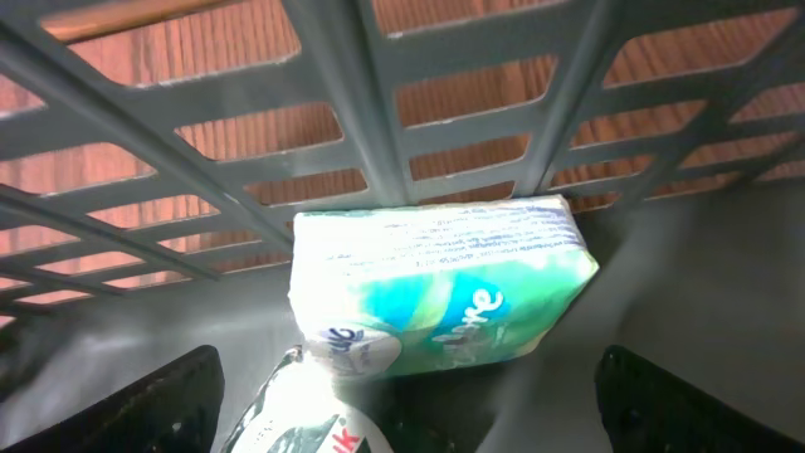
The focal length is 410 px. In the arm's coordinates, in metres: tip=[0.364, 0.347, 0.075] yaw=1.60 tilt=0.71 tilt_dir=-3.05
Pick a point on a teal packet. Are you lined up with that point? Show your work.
Teal packet: pixel (434, 287)
Where the gripper would land if lowered straight down: (405, 366)
Offset right in the image ~ 0.008 m
Offset up in the image ~ 0.019 m
Image right, in the arm's axes = (cos(yaw), sin(yaw)) = (cos(1.60), sin(1.60)) = (-0.029, 1.000)
Image up, in the arm's axes = (-sin(yaw), cos(yaw)) = (-1.000, -0.029)
Move = offset right * image right + offset up * image up = 0.008 * (-0.029, 1.000) + 0.019 * (-1.000, -0.029) = (-0.019, 0.007) m
New position = tip + move = (0.364, 0.347) + (-0.019, 0.007) = (0.345, 0.354) m
Distance to move = sqrt((-0.019)**2 + 0.007**2) = 0.02025 m
Lined up (within 0.02 m)? 0.02025 >= 0.02, so no
